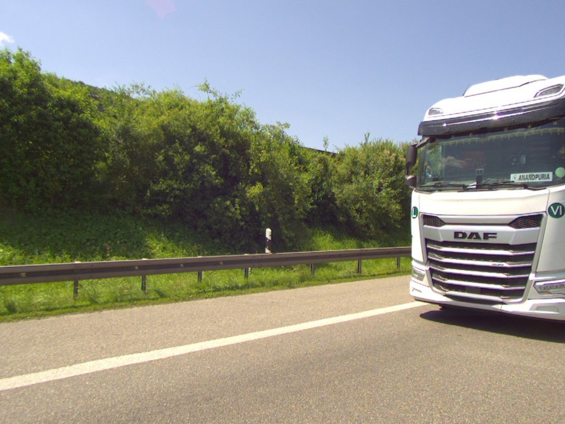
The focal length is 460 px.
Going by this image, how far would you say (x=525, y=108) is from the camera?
21.4 feet

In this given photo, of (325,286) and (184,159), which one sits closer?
(325,286)

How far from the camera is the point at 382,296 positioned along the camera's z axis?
9458 millimetres

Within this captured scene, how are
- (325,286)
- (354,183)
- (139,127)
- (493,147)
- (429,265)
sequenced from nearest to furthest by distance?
(429,265), (493,147), (325,286), (139,127), (354,183)

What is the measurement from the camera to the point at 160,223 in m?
13.5

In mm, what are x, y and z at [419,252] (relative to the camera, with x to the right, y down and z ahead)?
(2209, 642, 7606)

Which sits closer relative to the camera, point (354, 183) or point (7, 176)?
point (7, 176)

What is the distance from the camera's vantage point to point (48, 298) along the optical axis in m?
7.66

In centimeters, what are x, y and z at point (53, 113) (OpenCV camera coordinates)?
(-598, -247, 1174)

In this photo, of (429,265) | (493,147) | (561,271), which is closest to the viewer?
(561,271)

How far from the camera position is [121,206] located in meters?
13.6

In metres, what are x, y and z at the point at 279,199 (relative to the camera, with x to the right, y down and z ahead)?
(-0.10, -0.37, 14.57)

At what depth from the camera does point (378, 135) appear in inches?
912

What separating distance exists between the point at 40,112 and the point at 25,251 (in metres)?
3.58

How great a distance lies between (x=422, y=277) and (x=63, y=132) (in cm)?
954

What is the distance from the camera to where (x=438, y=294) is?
729cm

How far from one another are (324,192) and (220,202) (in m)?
5.97

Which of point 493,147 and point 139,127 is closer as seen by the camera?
point 493,147

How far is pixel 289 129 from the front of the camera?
1573 centimetres

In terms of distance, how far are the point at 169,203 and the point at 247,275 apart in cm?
422

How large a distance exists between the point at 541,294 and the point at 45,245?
10126 millimetres

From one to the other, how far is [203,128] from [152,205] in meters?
2.92

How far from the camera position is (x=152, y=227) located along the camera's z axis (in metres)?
13.2
